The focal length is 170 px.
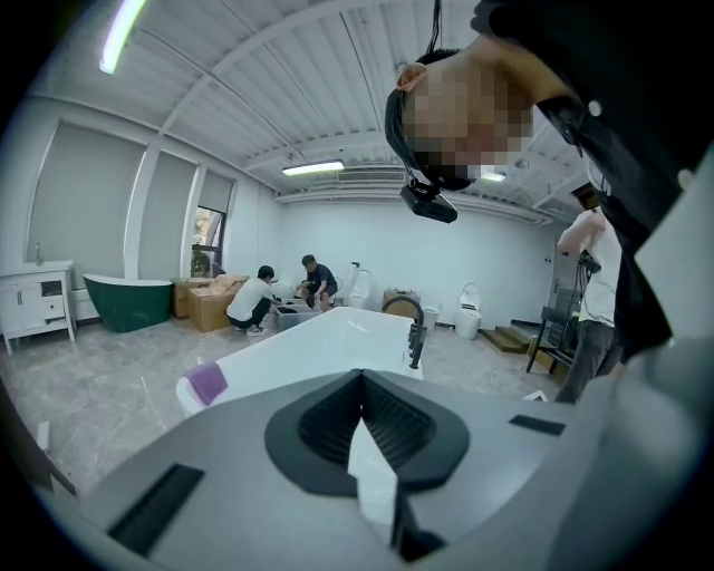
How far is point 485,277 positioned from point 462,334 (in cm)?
127.3

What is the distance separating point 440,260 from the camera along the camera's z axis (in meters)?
3.18

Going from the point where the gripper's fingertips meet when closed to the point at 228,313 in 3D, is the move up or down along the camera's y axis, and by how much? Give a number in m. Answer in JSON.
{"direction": "down", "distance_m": 0.286}

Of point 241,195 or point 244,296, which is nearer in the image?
point 244,296

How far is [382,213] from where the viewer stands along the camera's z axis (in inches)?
134.62

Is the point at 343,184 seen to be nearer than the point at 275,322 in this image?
No

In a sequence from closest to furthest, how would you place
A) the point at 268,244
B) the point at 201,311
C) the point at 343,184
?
the point at 201,311, the point at 343,184, the point at 268,244

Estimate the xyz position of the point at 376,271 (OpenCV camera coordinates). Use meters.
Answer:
(0.413, -0.316, 3.579)

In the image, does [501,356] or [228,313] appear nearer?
[228,313]

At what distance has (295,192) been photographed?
12.431 feet

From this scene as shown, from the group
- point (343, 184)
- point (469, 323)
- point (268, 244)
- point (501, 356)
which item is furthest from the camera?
point (268, 244)

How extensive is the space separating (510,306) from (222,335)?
4.99 m

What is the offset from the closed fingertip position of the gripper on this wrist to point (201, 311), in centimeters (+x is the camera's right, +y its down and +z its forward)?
(-187.7, 25.2, 147.9)

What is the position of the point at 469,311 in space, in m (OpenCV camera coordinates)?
(2.141, 0.488, 2.871)

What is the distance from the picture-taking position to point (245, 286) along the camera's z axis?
185.7 cm

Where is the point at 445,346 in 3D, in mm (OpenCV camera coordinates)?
(1406, 957, 2424)

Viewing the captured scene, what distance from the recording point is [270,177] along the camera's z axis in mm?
3162

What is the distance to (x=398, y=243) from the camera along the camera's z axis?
339.1 cm

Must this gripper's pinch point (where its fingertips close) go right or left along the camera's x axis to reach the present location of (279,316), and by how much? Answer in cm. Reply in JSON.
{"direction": "left", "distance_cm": 97.5}

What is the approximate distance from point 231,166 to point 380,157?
2903 millimetres

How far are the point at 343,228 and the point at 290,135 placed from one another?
2115mm

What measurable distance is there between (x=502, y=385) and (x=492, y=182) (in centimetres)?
319.8

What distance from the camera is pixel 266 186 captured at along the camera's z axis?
3396 millimetres

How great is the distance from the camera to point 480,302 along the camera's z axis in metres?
2.95

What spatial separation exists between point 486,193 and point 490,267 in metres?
1.50

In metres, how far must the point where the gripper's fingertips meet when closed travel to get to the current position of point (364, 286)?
3.35

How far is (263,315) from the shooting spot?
1929 millimetres
